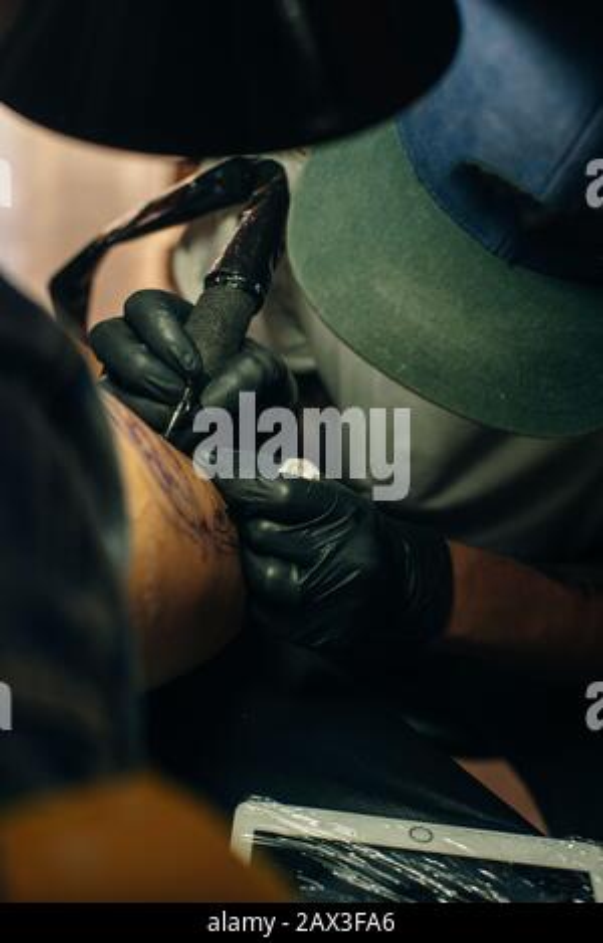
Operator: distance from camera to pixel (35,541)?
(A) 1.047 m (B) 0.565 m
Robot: B
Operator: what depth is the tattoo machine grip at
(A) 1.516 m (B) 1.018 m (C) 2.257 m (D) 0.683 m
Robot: B
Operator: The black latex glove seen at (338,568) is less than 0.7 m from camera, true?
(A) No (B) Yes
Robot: A
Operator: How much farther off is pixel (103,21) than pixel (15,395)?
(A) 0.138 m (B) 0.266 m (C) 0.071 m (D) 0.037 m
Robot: B
